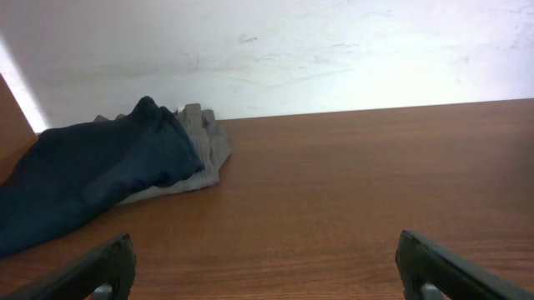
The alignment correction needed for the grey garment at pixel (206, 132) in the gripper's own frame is 12 centimetres to the left and 12 centimetres down.
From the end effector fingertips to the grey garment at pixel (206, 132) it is 43 centimetres.
